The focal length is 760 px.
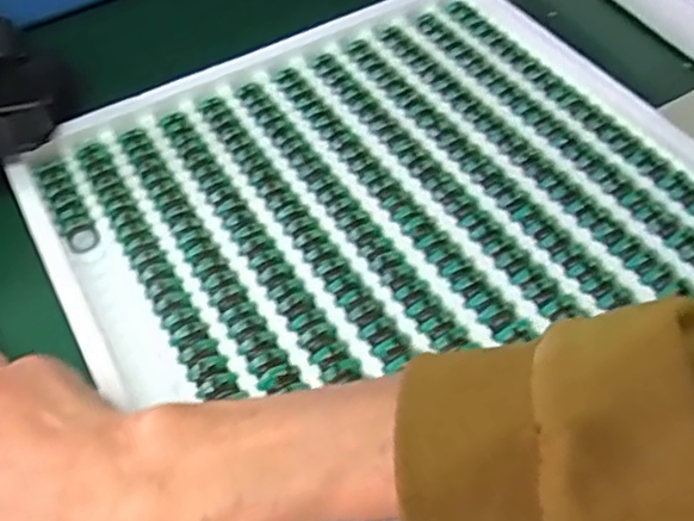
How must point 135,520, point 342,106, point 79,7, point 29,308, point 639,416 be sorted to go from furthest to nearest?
1. point 79,7
2. point 342,106
3. point 29,308
4. point 135,520
5. point 639,416

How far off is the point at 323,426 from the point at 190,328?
5.09 inches

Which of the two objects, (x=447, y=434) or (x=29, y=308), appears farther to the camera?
(x=29, y=308)

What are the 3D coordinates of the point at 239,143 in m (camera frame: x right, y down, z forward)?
(-0.061, -0.066, 0.425)

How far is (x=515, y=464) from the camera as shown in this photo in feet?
0.716

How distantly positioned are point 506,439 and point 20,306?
0.279 metres

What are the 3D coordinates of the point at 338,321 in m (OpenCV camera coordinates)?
(-0.005, 0.028, 0.353)

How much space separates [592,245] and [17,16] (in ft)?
1.282

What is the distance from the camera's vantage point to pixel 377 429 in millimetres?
233

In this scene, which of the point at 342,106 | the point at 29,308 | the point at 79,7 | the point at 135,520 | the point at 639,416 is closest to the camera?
the point at 639,416

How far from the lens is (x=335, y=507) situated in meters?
0.230

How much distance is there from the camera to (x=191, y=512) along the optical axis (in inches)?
9.19

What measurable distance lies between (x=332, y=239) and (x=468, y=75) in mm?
149

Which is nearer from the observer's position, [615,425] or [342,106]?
[615,425]

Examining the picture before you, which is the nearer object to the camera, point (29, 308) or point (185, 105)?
point (29, 308)

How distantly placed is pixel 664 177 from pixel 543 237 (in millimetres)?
78

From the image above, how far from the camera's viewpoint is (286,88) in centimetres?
45.5

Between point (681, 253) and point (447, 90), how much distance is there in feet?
0.515

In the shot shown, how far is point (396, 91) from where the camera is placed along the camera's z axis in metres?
0.455

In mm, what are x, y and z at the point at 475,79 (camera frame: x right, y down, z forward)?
(75, -108, 457)

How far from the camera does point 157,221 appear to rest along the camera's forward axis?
389 millimetres

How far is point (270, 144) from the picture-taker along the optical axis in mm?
425

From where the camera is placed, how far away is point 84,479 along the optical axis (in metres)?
0.243
